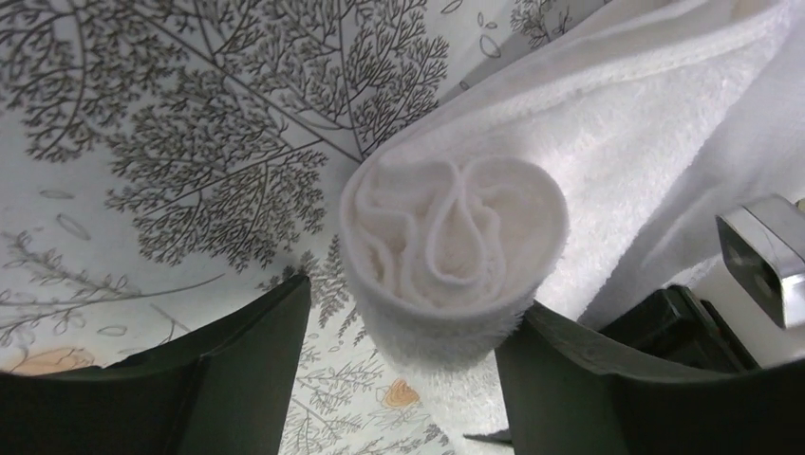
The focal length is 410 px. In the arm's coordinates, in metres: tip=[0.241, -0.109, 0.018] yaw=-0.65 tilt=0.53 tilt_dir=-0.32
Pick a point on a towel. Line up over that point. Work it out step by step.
Towel: at (616, 113)
Going straight down, the gripper lands at: (397, 284)
Offset right in the picture ≈ 0.075 m
Offset up in the picture ≈ 0.055 m
Picture right, in the arm's axes = (cos(yaw), sin(yaw)) = (cos(-0.65), sin(-0.65)) = (0.796, -0.605)
Picture up, in the arm's axes = (-sin(yaw), cos(yaw)) = (0.605, 0.796)
Move = offset right × picture right + offset up × picture up = 0.075 × (0.796, -0.605) + 0.055 × (0.605, 0.796) = (0.093, -0.002) m
New position = tip + move = (0.241, -0.109) + (0.093, -0.002) = (0.334, -0.111) m
Distance to move = √(0.093² + (-0.002)²) = 0.093 m
Lined up before moving (within 0.02 m)? 0.093 ≥ 0.02, so no
